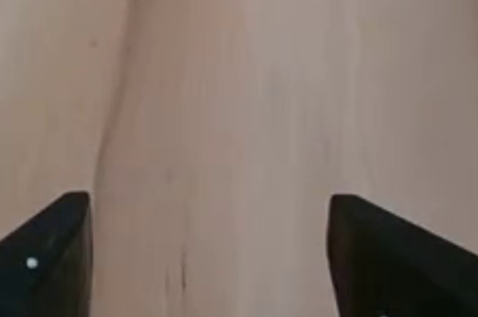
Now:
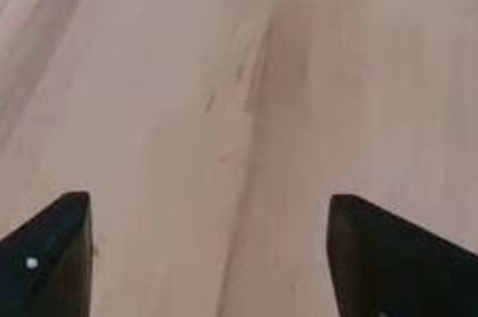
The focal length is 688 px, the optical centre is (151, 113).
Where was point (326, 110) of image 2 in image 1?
out of view
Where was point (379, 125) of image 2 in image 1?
[260, 6]
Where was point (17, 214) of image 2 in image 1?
out of view
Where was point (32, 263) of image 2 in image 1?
on the gripper
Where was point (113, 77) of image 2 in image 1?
out of view
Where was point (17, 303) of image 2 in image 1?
on the gripper
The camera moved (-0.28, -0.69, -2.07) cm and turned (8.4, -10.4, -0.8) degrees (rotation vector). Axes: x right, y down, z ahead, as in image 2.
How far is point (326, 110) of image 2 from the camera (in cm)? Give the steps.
In image 1: out of view, so can't triangulate
Depth ≈ 27.5 cm
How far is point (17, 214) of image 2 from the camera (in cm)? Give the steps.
In image 1: out of view, so can't triangulate
Depth ≈ 27.9 cm
